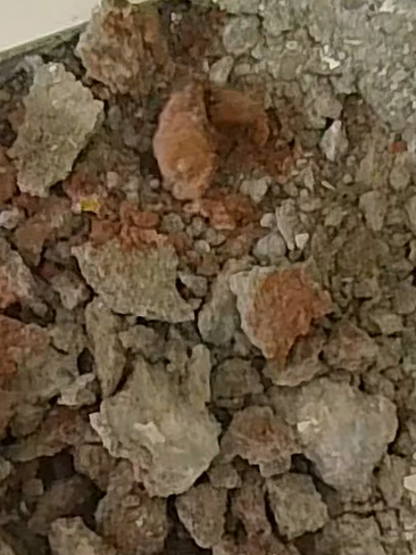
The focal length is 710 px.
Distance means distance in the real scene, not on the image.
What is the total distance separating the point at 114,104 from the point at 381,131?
0.224 metres

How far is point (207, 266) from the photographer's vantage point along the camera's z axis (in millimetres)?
565

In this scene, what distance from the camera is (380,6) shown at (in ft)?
1.920

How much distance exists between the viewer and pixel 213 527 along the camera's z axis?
21.30 inches

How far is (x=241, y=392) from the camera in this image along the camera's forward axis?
551mm

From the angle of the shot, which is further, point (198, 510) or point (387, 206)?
point (387, 206)

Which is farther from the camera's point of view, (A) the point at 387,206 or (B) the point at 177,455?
(A) the point at 387,206

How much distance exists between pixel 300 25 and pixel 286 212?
155mm

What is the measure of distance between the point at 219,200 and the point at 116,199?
3.19 inches

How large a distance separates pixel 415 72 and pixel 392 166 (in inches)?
3.08

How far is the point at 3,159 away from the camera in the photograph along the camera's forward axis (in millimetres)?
530

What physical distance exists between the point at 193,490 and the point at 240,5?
0.388 m

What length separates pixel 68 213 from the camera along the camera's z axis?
54.9 cm

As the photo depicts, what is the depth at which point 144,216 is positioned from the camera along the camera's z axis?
1.815 ft

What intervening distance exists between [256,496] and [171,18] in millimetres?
396

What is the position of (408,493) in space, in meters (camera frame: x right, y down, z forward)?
(0.157, 0.168, 0.564)

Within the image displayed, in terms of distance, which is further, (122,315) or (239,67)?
(239,67)

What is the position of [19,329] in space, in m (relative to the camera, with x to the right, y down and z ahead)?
(-0.139, 0.038, 0.521)

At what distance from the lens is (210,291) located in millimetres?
559

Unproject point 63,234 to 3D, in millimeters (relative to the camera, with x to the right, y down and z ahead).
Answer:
(-113, -33, 550)

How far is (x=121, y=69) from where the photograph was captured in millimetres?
544
